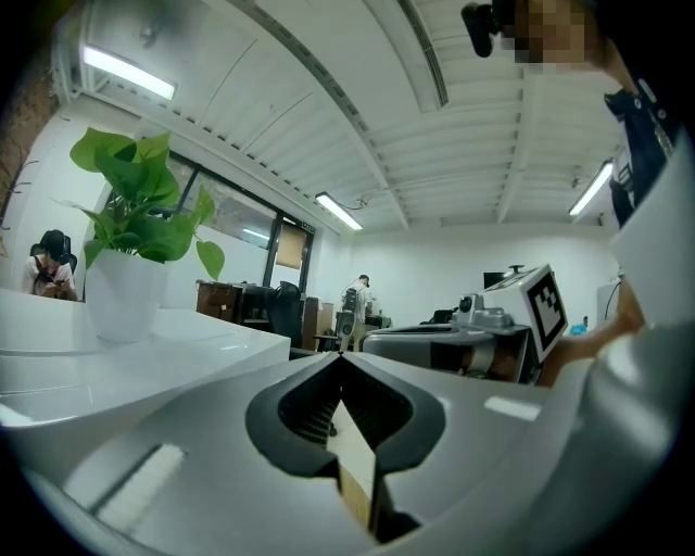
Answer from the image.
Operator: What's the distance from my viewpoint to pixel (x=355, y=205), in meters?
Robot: About 2.965 m.
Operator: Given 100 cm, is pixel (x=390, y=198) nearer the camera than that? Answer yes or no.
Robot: No.
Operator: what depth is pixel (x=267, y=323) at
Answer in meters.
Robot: About 1.485 m.
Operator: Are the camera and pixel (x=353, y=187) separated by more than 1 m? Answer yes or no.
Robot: Yes.
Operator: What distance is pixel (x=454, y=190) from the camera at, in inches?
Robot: About 81.6 in.
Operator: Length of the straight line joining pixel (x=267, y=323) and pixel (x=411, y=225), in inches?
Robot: About 120.9 in.
